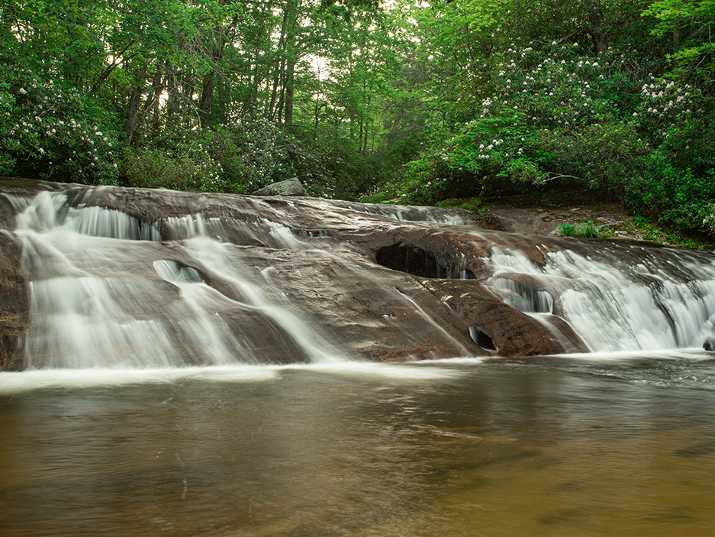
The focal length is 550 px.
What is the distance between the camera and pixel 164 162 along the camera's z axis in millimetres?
14464

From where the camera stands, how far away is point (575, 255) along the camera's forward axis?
28.5ft

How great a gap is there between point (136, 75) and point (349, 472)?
17213mm

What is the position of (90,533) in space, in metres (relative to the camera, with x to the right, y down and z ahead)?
(-0.78, 0.77, 1.63)

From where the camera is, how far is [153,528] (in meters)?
1.65

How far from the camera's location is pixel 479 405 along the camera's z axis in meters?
3.47

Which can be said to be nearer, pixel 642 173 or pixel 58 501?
pixel 58 501

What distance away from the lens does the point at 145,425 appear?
2.94 meters

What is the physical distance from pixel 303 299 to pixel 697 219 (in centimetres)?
955

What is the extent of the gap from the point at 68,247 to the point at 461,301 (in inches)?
186

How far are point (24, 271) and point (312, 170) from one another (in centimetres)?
1673

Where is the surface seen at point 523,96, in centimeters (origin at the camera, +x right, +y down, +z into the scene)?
(462, -476, 1502)

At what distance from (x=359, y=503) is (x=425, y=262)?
637 cm

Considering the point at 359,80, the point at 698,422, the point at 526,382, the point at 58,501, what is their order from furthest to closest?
the point at 359,80, the point at 526,382, the point at 698,422, the point at 58,501

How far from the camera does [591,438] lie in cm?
268

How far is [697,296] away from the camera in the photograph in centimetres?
819

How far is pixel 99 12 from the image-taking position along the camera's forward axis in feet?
42.5

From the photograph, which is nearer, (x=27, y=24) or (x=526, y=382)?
(x=526, y=382)

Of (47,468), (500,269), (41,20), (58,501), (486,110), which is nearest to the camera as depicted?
(58,501)

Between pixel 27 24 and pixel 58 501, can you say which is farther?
pixel 27 24

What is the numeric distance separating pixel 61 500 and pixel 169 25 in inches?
582

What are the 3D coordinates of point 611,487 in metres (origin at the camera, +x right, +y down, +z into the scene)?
(0.92, 0.79, 1.95)

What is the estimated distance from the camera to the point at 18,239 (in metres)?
6.31
